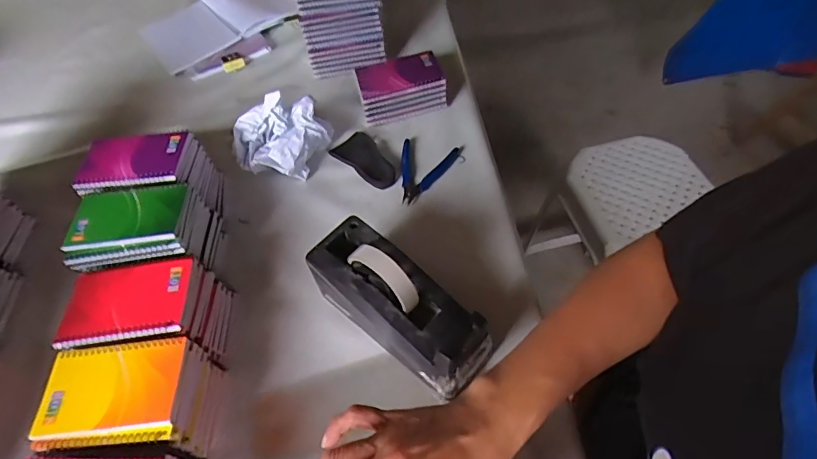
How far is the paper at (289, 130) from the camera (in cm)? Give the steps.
Edges: (232, 133), (333, 133)
True size ≈ 14.7 cm
Size in pixels = 333 - 232 = 101 px
Focal length ≈ 470 px
Distance from the camera = focal length * true size / size in pixels = 470 * 14.7 / 101 = 68.4 cm
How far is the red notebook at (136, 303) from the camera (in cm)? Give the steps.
Edges: (52, 346), (201, 270)
True size ≈ 17.8 cm
Size in pixels = sqrt((201 - 52)^2 + (346 - 270)^2) = 167 px
Distance from the camera = focal length * true size / size in pixels = 470 * 17.8 / 167 = 50.1 cm
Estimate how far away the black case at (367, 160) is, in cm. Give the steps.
Edges: (340, 143), (395, 183)
True size ≈ 10.0 cm
Size in pixels = sqrt((395 - 340)^2 + (183 - 143)^2) = 68 px
Distance from the camera = focal length * true size / size in pixels = 470 * 10.0 / 68 = 69.1 cm
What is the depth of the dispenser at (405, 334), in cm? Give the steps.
Edges: (319, 241), (478, 374)
True size ≈ 22.1 cm
Size in pixels = sqrt((478 - 319)^2 + (374 - 241)^2) = 207 px
Distance from the camera = focal length * true size / size in pixels = 470 * 22.1 / 207 = 50.2 cm
